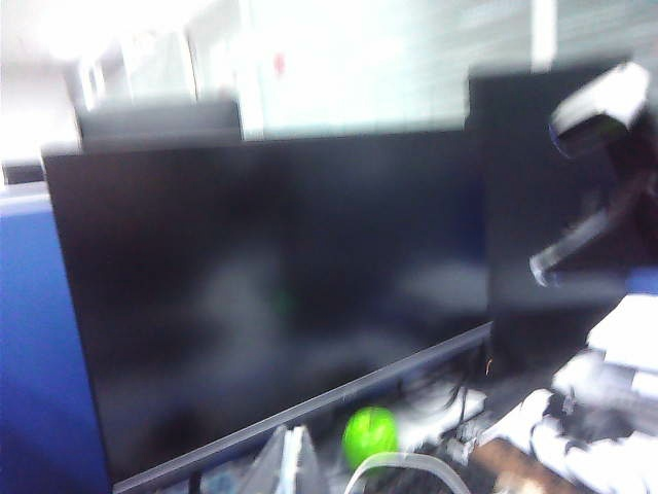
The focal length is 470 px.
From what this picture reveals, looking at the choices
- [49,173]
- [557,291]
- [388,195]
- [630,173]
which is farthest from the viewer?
[557,291]

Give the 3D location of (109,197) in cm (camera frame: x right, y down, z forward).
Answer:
(-21.6, -4.9, 44.3)

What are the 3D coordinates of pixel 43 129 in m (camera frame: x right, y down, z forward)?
(-1.951, -0.791, 3.109)

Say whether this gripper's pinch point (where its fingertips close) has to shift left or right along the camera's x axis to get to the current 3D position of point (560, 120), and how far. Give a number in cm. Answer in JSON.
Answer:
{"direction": "right", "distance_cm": 17.7}

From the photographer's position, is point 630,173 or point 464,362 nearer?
point 630,173

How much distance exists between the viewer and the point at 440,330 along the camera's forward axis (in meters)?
0.744

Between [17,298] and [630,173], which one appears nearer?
[630,173]

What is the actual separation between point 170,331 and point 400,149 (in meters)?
0.373

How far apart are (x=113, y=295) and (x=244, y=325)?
0.146 metres

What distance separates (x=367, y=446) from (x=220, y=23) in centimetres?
280.3

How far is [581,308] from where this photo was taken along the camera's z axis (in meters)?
0.882

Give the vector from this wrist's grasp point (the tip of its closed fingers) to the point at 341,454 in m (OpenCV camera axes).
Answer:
(0.015, 0.275, 0.618)

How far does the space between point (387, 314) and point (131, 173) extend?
387 mm

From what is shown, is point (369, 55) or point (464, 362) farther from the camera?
point (369, 55)

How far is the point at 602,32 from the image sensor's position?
1.138 m

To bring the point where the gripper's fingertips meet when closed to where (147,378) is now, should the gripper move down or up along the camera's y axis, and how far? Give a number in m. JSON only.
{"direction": "down", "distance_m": 0.098}

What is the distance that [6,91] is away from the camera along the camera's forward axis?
2978mm

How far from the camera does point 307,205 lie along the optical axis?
0.567 metres

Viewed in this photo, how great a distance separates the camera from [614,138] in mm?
328

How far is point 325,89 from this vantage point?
2.226 metres

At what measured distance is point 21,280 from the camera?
0.528 meters

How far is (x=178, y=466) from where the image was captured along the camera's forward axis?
1.720 ft

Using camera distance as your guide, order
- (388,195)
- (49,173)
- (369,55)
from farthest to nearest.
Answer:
(369,55) → (388,195) → (49,173)

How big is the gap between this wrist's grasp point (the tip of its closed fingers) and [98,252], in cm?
41.5

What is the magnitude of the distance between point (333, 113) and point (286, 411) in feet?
5.980

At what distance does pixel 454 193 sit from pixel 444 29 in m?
1.189

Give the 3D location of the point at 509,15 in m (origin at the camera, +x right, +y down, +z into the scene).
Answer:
(0.538, -0.729, 1.471)
